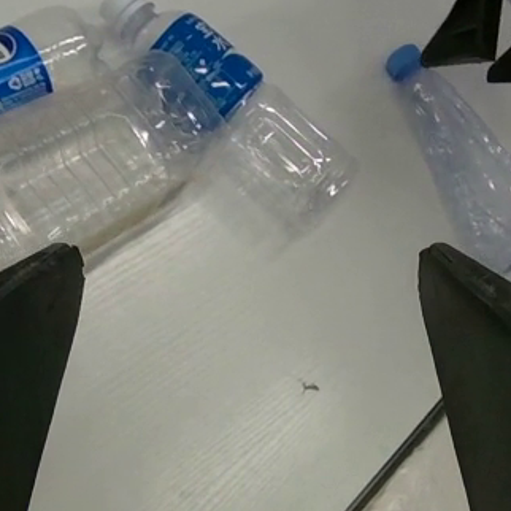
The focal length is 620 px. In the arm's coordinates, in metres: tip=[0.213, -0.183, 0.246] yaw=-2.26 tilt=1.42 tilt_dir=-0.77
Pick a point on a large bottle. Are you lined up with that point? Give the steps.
Large bottle: pixel (76, 167)
Where the gripper would land if lowered straight down: (64, 405)
Gap right in the image ≈ -0.023 m
Gap up in the image ≈ 0.107 m
Image right, in the arm's axes = (cos(yaw), sin(yaw)) = (cos(-2.26), sin(-2.26)) = (-0.636, -0.772)
Image up, in the arm's axes = (-sin(yaw), cos(yaw)) = (0.772, -0.636)
Move = gap right · image right + gap up · image up = -0.023 · (-0.636, -0.772) + 0.107 · (0.772, -0.636) = (0.097, -0.050) m
Goal = tip + move = (0.213, -0.183) + (0.097, -0.050) = (0.310, -0.233) m
Distance to move = √(0.097² + (-0.050)²) = 0.109 m
Lined up (within 0.02 m)? 0.109 ≥ 0.02, so no
